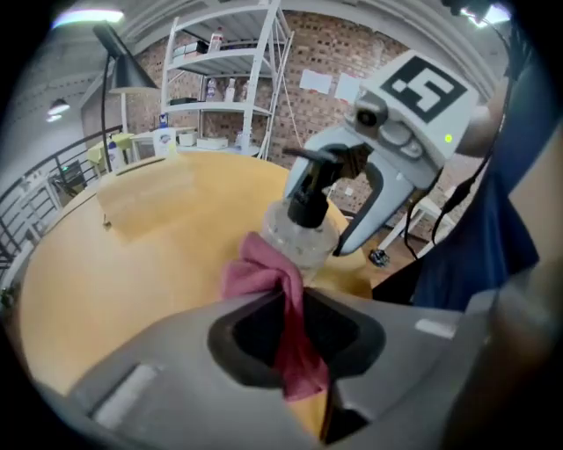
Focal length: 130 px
Input: Could you check if the point at column 293, row 214 is closer to the camera than 5 cm?
[a] No
[b] Yes
Output: a
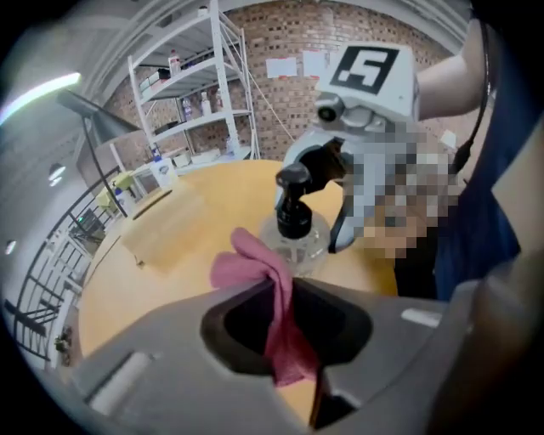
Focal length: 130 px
Input: Could you check if the point at column 196, row 144 is closer to the camera than 200 cm?
[a] Yes
[b] No
Output: a
